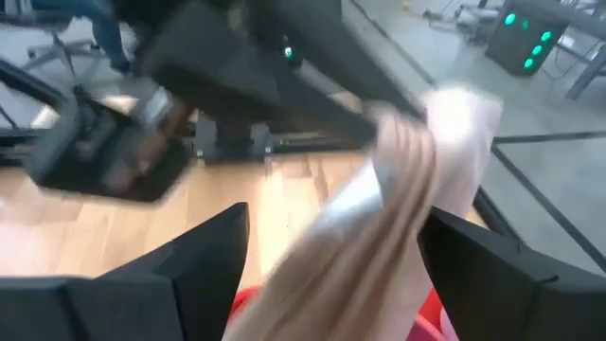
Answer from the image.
The napkin seen at 399,198 left of the gripper? Yes or no?
No.
What depth does the camera see the napkin seen at 399,198 at?
Approximately 3.8 inches.
